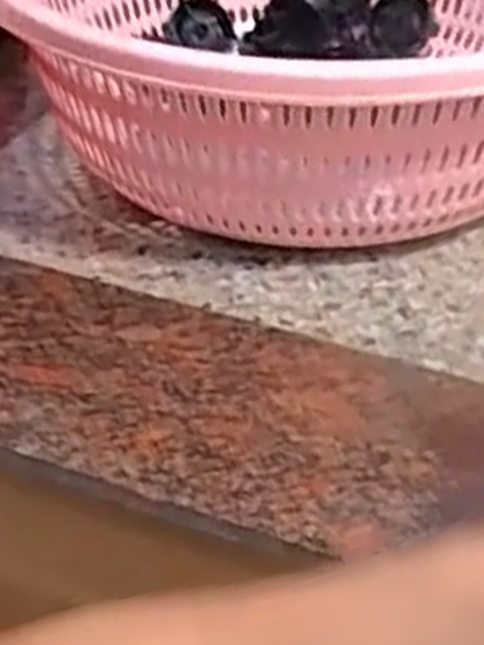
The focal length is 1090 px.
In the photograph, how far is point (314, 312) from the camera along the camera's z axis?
57.5cm

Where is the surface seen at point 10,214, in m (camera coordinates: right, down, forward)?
(-0.139, -0.064, 0.658)

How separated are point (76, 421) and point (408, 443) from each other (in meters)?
0.153

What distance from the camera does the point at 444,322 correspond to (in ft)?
1.866

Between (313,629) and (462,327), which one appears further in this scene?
(462,327)

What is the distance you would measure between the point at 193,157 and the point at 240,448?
0.160m

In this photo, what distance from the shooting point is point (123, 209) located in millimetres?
643

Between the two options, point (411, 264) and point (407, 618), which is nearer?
point (407, 618)

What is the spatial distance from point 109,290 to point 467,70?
0.217 metres

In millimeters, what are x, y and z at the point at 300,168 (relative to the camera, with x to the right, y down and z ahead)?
(29, -75, 545)

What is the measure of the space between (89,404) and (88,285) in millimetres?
104

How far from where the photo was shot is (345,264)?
2.010 feet

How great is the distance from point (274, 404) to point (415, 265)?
147 millimetres

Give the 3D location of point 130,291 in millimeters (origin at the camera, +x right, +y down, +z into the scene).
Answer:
(-61, -16, 593)

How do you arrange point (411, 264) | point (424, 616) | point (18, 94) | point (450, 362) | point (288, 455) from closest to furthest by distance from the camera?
point (424, 616) < point (288, 455) < point (450, 362) < point (411, 264) < point (18, 94)

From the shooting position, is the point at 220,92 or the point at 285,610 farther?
the point at 220,92

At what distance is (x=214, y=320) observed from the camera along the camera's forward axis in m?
0.568

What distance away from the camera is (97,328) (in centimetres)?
56.3

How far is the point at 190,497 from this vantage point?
463 millimetres

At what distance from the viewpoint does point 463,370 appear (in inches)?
21.29

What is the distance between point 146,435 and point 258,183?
0.488 feet

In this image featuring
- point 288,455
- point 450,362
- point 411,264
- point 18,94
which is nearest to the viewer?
point 288,455

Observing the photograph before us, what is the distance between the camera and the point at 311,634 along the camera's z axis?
317 mm
